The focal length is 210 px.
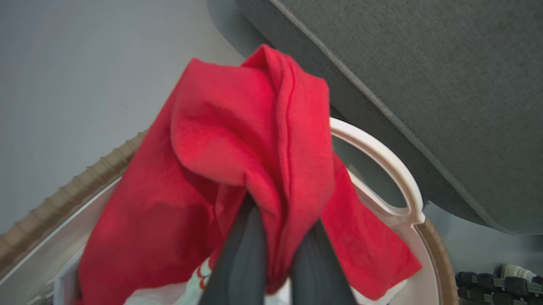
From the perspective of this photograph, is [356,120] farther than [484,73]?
Yes

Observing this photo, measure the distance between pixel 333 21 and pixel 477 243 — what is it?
504 mm

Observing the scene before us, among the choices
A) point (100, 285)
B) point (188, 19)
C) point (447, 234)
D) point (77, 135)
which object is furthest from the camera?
point (447, 234)

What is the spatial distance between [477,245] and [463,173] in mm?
307

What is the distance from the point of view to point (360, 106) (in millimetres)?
253

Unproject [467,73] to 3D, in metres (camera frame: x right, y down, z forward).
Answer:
(0.158, -0.059, 0.160)

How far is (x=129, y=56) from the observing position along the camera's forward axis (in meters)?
0.26

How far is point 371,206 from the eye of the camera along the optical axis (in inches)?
6.44

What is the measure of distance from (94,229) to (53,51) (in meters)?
0.27

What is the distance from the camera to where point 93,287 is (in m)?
0.10

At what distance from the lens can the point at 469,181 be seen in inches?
8.57

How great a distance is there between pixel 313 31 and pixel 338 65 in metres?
0.05

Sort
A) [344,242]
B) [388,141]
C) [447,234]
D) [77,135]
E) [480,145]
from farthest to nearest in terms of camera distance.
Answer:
1. [447,234]
2. [388,141]
3. [77,135]
4. [480,145]
5. [344,242]

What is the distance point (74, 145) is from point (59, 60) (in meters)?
0.11

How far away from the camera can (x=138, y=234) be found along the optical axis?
98 millimetres

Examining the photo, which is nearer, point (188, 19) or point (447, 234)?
point (188, 19)

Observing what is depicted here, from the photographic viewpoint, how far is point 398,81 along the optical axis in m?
0.20

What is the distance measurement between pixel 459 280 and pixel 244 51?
1.626ft

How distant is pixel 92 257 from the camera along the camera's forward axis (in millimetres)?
99

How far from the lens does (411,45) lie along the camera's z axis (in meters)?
0.17

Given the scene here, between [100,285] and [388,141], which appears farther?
[388,141]

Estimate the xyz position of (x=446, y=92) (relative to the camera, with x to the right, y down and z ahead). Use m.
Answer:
(0.155, -0.047, 0.178)

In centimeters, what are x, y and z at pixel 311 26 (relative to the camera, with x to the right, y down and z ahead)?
(4.1, -12.8, 21.8)
